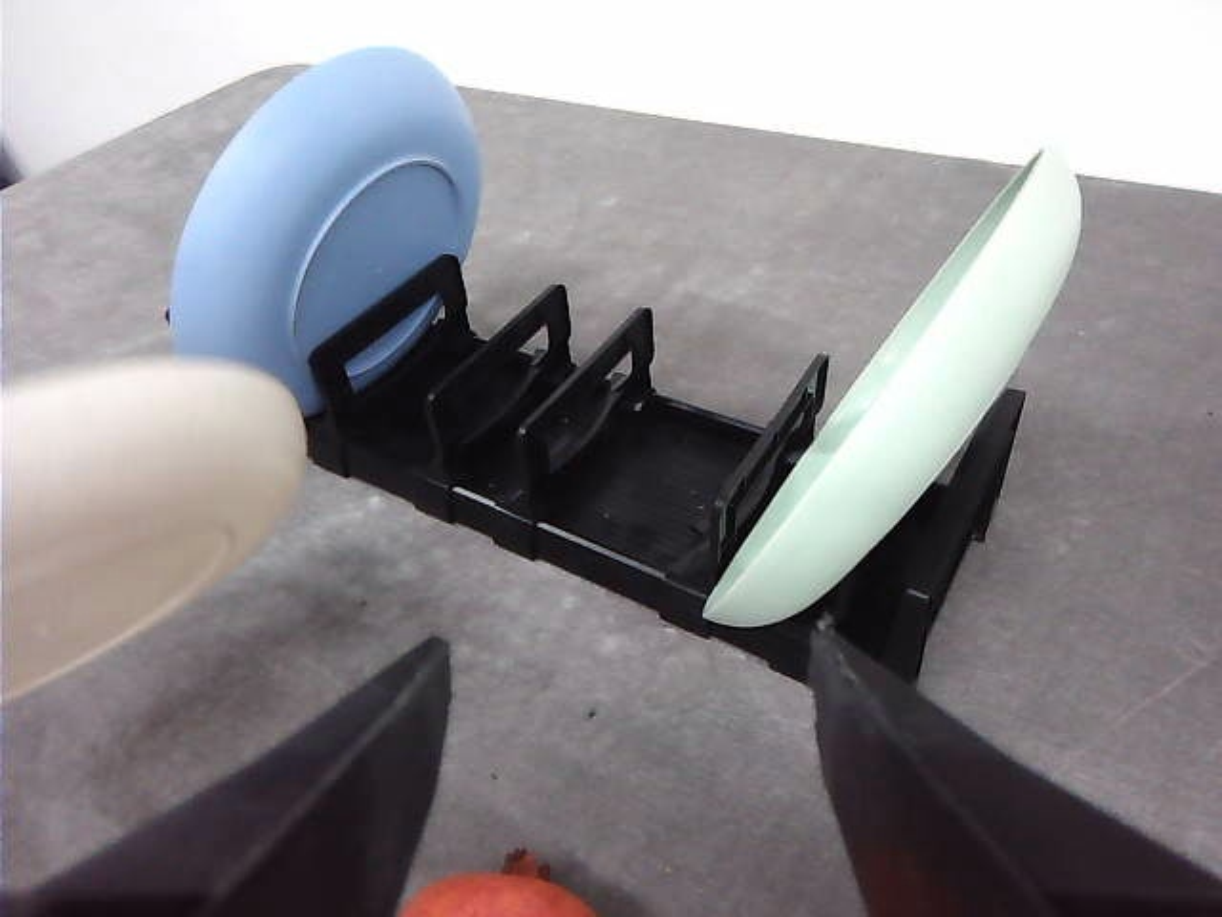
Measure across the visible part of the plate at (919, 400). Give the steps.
Actual size ≈ 16.6 cm
Opposite edges: (754, 626), (1076, 182)
Size in the image = √((1076 - 754)² + (626 - 182)²) = 548 px
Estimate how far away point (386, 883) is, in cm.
10.0
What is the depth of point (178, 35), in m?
1.056
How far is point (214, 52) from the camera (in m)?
1.038
